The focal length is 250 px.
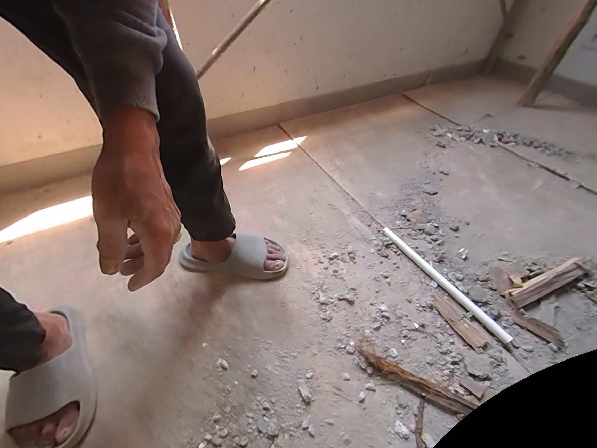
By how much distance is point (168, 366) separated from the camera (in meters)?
0.50

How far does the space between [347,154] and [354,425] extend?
2.757 feet

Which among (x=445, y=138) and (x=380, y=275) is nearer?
(x=380, y=275)

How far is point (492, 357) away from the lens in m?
0.50

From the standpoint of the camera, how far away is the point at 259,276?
62.8cm

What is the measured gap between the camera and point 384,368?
48.6 centimetres

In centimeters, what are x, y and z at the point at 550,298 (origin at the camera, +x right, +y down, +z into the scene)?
(59.3, 17.4, 59.2)

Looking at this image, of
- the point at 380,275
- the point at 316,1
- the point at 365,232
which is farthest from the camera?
the point at 316,1

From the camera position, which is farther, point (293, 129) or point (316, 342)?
point (293, 129)

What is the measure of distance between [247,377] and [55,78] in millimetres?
891

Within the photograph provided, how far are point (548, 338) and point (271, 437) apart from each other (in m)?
0.59

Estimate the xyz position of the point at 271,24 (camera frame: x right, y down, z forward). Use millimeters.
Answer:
(-94, -693, 873)

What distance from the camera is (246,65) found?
0.92 meters

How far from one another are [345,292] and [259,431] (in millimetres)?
311

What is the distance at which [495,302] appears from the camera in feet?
1.91

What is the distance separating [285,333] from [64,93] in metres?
0.87

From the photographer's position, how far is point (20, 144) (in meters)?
0.76

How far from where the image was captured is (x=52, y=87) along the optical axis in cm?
68.0

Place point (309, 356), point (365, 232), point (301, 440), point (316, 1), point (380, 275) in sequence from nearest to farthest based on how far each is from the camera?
point (301, 440), point (309, 356), point (380, 275), point (365, 232), point (316, 1)

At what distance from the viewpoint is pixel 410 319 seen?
1.845 feet

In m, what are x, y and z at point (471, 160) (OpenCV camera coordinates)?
(0.660, -0.243, 0.959)

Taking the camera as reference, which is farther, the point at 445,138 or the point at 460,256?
the point at 445,138

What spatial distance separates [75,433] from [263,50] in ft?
3.68
